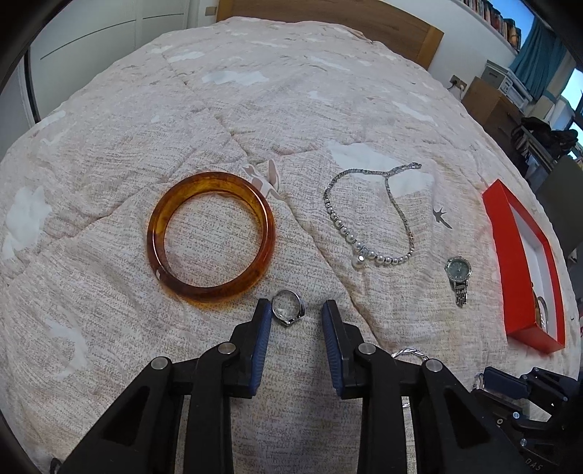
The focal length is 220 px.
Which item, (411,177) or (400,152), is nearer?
(411,177)

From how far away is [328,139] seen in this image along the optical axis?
195mm

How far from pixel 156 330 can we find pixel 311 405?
0.09m

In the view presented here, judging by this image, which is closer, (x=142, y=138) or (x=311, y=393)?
(x=311, y=393)

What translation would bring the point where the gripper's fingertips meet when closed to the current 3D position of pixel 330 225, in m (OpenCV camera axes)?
(0.022, -0.049, 0.010)

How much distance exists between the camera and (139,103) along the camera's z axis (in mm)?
182

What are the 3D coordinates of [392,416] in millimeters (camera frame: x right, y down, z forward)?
(26, 46, 45)

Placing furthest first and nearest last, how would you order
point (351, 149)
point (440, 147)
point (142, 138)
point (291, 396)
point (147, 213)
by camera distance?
point (440, 147) → point (351, 149) → point (142, 138) → point (147, 213) → point (291, 396)

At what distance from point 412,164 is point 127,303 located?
0.913 feet

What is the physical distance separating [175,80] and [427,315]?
42.4 cm

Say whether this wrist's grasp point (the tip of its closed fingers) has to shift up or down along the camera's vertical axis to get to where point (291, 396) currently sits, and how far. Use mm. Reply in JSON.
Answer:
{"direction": "down", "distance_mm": 39}

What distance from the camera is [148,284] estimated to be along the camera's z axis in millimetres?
101

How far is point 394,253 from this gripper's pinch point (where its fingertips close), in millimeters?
75

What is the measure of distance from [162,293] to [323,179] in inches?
5.21

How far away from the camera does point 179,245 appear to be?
0.11 meters

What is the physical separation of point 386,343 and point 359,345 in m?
0.05

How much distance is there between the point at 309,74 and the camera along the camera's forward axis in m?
0.33

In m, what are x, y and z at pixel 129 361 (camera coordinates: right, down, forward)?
(-0.087, 0.059, 0.082)

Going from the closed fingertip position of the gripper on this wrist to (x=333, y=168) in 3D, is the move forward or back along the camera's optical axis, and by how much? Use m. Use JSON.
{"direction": "forward", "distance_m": 0.040}

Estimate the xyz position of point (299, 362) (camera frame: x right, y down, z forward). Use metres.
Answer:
(0.002, 0.058, 0.103)

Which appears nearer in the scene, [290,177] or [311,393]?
[311,393]

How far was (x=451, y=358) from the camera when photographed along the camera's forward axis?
11.4 centimetres

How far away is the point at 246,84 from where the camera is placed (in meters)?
0.24

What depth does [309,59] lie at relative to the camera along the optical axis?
0.43 meters

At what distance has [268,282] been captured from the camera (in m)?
0.12

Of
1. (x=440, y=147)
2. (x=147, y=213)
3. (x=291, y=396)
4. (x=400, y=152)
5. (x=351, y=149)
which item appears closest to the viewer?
(x=291, y=396)

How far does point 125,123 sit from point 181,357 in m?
0.23
